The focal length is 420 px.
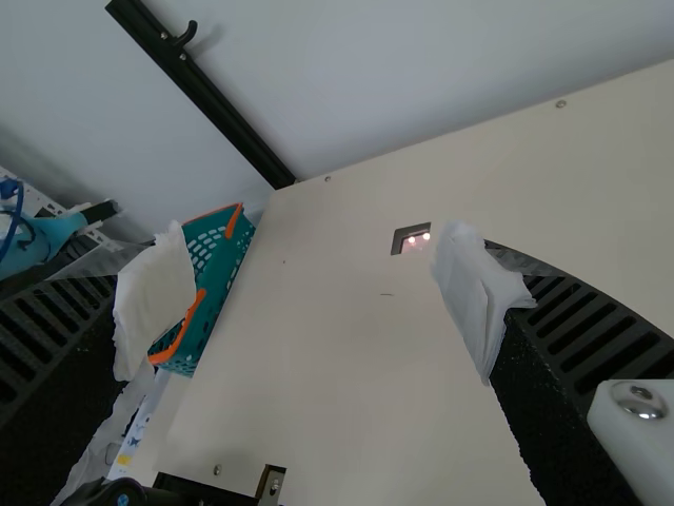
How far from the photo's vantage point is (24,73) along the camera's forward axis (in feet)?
3.033

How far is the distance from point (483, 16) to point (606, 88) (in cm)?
20.5

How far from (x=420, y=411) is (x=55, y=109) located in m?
1.080

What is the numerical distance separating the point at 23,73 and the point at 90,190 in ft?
1.285

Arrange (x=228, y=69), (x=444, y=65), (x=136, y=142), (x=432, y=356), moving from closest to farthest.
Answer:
(x=432, y=356) → (x=444, y=65) → (x=228, y=69) → (x=136, y=142)

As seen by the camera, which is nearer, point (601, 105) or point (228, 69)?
point (601, 105)

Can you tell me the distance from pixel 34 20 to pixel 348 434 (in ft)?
3.148

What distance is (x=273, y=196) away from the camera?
3.093 ft

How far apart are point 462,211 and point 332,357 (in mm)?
284

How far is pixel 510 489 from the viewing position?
0.377 metres

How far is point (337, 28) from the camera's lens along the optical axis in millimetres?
681

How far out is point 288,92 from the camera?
801 millimetres

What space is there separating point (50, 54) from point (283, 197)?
0.574 m

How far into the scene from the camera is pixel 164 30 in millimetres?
739

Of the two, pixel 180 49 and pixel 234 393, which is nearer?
pixel 234 393

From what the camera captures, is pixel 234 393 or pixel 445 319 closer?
pixel 445 319

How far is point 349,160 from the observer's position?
898 millimetres

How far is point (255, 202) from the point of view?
42.73 inches

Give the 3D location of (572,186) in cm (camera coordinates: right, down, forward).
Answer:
(30.0, -8.5, 52.4)

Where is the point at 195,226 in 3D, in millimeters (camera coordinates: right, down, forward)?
(-355, -66, 1029)

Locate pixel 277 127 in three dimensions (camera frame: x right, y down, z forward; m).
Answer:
(-0.128, -0.265, 0.874)

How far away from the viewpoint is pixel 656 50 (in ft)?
1.923

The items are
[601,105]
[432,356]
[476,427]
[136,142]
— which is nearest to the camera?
[476,427]
